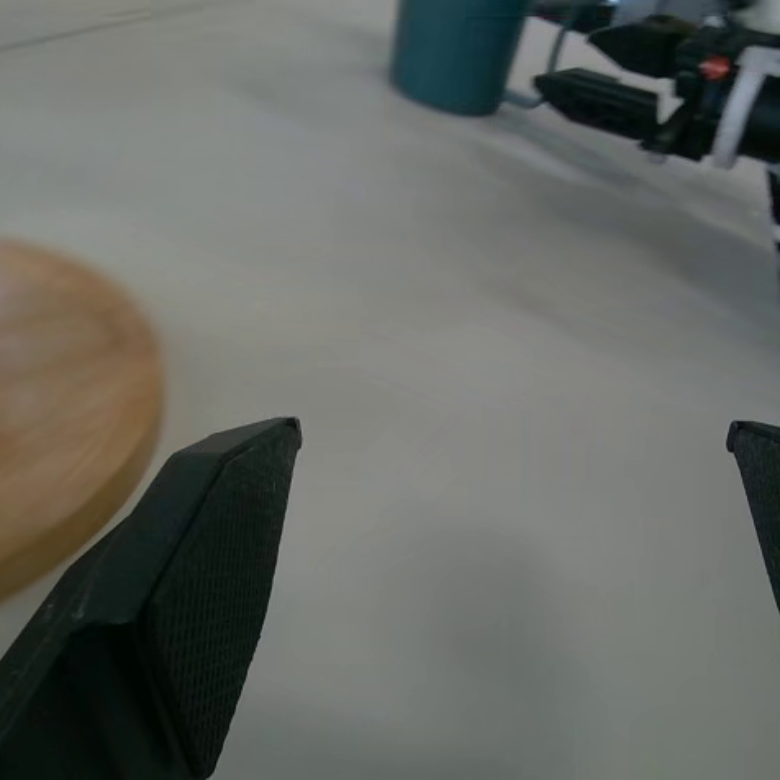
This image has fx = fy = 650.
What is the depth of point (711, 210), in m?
0.39
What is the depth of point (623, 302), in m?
0.28
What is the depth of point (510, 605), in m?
0.15
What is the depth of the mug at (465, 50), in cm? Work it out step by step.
True size ~ 7.2 cm
Edge pixels: (393, 42), (514, 57)
Size in the image = sqrt((514 - 393)**2 + (57 - 42)**2) = 122 px
Distance = focal length * true size / size in the image = 650 * 7.2 / 122 = 38.4 cm
